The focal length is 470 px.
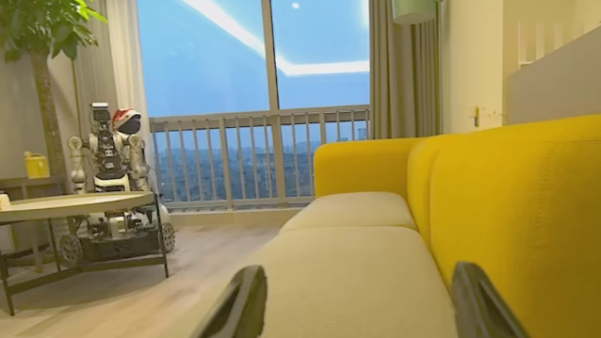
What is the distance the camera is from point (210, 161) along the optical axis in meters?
3.978

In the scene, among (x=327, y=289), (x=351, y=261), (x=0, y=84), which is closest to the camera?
(x=327, y=289)

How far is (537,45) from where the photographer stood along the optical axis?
1.652m

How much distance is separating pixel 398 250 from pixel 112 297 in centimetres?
155.5

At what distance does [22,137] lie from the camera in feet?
10.724

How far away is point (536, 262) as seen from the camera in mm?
522

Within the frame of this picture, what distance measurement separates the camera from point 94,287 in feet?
7.946

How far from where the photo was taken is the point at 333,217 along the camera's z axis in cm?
184.9

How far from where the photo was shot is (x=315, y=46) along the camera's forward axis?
3.800 metres

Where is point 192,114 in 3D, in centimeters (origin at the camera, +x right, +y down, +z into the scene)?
(-87.0, -44.2, 401.2)

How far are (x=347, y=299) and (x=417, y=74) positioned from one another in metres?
2.864

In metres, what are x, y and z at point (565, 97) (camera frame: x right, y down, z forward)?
(0.656, -0.178, 1.105)

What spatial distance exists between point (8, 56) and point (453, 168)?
308.2 centimetres

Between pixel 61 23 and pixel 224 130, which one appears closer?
pixel 61 23

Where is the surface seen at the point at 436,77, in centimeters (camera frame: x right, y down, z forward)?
(101.3, -67.4, 342.7)

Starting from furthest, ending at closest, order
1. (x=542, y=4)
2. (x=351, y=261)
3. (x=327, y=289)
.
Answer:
1. (x=542, y=4)
2. (x=351, y=261)
3. (x=327, y=289)

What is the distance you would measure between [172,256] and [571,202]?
2735 millimetres

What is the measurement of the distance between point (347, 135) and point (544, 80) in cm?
250.5

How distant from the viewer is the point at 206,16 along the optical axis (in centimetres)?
393.8

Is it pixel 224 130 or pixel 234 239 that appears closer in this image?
pixel 234 239

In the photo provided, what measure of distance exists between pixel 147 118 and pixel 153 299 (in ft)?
7.370

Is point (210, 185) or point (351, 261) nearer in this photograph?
point (351, 261)

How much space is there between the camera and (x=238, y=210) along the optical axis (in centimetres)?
392.1
